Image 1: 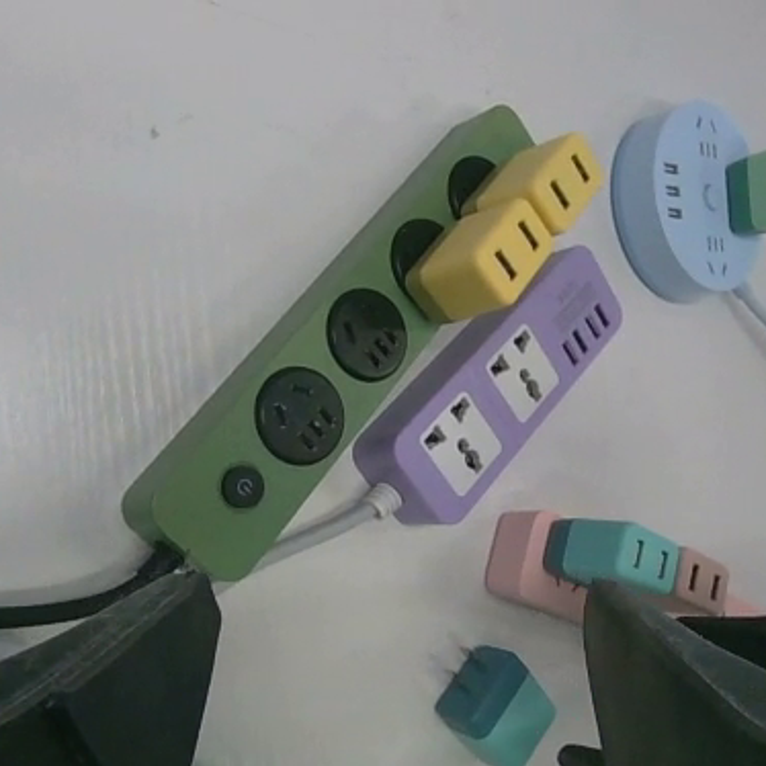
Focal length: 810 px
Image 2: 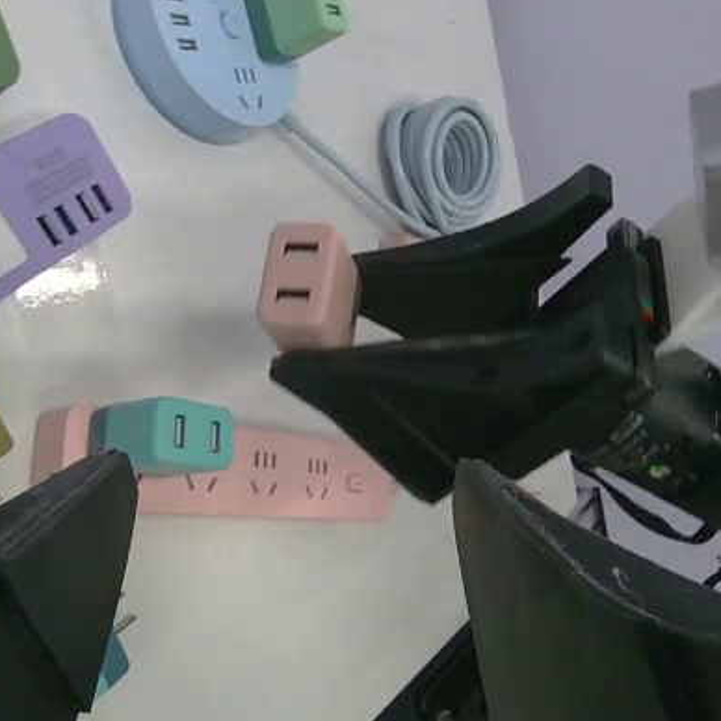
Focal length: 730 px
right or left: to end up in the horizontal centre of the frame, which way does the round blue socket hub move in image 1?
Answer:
Left.
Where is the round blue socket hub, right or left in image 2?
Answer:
Left.
